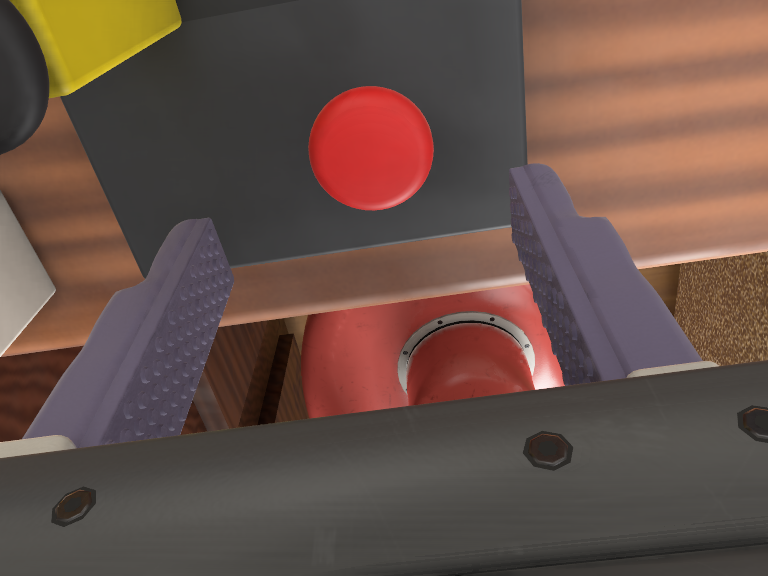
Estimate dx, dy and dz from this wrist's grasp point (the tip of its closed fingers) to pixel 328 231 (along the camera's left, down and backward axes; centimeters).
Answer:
(1.1, -0.1, -2.3)

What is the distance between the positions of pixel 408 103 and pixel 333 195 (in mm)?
27

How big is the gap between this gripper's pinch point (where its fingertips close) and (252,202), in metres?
0.04

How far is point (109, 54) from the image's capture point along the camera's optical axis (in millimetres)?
105

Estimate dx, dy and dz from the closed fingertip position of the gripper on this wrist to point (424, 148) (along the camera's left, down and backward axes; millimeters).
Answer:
(-14, -15, 23)

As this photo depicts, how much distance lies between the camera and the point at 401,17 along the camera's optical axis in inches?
5.62

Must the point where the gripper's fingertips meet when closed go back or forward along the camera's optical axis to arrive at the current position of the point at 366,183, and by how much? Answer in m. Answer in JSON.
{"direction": "back", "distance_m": 0.019}

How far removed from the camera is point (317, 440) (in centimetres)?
6.5

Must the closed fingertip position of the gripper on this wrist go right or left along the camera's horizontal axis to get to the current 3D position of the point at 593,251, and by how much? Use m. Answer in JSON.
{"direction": "right", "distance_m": 0.043}

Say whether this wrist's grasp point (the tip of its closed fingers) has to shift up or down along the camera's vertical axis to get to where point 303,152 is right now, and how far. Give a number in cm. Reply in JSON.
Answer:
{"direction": "up", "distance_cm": 2.1}

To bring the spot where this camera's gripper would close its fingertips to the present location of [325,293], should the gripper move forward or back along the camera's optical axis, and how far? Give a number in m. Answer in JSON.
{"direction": "forward", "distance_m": 0.095}

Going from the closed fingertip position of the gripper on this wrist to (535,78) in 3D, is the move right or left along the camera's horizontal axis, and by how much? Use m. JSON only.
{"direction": "right", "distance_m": 0.056}

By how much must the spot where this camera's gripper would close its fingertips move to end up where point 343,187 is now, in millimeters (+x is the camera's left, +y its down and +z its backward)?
(4, -7, 18)

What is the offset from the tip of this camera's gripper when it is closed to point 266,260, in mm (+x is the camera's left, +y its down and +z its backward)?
(31, 7, -28)

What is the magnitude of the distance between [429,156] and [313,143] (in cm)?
2.6

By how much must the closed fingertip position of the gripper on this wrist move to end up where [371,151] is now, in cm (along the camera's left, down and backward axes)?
(-0.2, -1.4, 2.3)

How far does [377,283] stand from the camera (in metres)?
0.24

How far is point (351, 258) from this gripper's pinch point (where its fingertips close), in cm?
8.6

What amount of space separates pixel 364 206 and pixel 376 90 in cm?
2.6

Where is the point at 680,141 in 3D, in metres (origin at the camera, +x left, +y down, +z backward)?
(-0.106, -0.052, -0.211)
